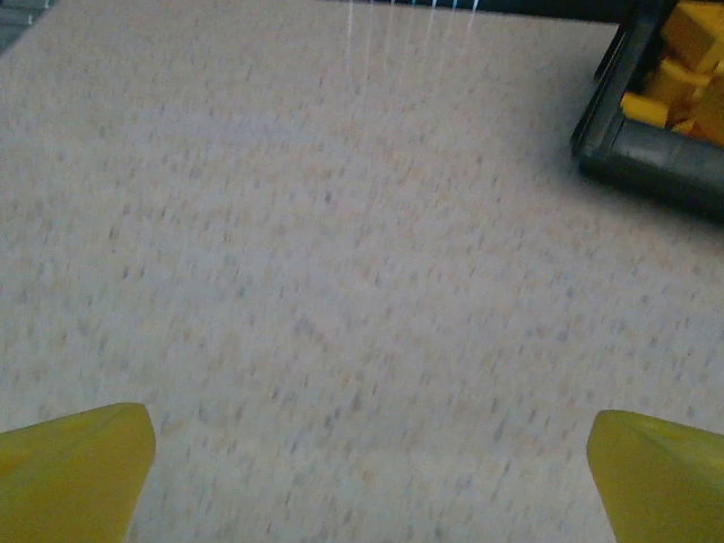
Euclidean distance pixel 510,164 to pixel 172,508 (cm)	23.6
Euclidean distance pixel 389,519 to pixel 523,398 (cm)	6.9
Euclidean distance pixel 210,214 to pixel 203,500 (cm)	12.9
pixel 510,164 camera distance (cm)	25.9
